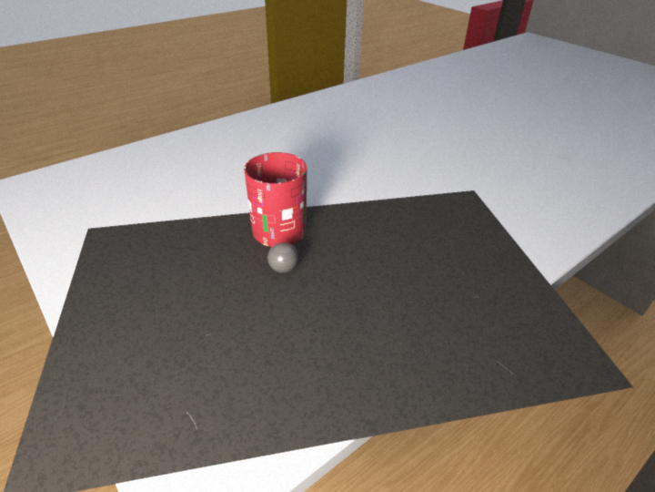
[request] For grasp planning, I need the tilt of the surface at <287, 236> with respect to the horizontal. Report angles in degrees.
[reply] 88
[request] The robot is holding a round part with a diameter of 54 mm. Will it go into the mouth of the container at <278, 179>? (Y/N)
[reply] Y
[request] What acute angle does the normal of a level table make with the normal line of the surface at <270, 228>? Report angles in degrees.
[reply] 88
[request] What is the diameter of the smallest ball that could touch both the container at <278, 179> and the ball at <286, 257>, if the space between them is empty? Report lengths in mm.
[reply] 26
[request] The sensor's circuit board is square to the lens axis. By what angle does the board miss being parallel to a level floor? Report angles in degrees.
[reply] 50
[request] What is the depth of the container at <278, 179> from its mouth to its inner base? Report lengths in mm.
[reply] 110
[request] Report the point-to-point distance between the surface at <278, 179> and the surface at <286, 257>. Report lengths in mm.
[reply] 150
